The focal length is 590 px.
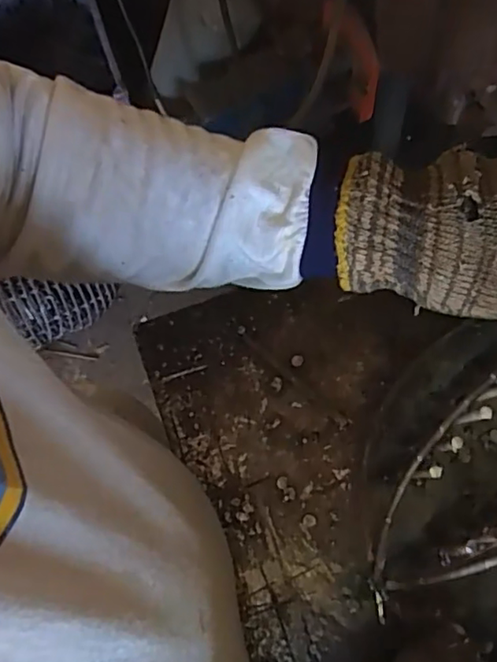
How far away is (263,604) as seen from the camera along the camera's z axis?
1.149 ft

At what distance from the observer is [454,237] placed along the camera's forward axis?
0.943ft

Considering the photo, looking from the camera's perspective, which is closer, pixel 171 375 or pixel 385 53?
pixel 171 375

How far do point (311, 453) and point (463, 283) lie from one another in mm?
147

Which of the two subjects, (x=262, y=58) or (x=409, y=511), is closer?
(x=409, y=511)

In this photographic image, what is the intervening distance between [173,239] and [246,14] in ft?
2.519

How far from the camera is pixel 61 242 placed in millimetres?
325

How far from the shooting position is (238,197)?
30.9 centimetres

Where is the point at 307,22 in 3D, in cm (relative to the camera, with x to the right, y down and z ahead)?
(11.9, -58.1, 109.9)

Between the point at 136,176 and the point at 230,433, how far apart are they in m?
0.168

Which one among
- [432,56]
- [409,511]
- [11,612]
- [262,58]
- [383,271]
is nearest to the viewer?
[11,612]

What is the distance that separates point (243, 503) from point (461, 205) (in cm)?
21.7

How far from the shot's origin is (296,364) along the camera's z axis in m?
0.392

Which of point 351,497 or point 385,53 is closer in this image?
point 351,497

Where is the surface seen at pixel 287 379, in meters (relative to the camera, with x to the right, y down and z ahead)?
(0.028, 0.031, 0.389)

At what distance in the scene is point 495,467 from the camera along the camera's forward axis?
0.365 metres

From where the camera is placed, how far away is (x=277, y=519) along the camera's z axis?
36.5 cm

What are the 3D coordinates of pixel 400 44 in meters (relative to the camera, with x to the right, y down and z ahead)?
(0.268, -0.494, 0.988)

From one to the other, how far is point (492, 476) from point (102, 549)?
0.812ft

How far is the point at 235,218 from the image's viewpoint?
0.313m

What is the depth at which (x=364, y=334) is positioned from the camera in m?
0.396

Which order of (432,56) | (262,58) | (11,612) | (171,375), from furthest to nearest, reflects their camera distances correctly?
(262,58), (432,56), (171,375), (11,612)

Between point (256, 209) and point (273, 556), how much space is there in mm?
204
